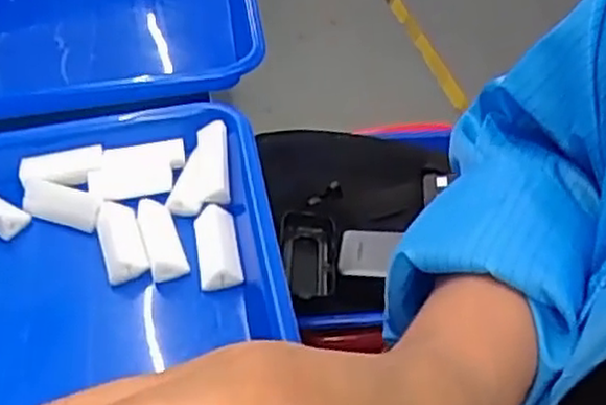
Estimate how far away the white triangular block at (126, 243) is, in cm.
39.0
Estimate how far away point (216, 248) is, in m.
0.38
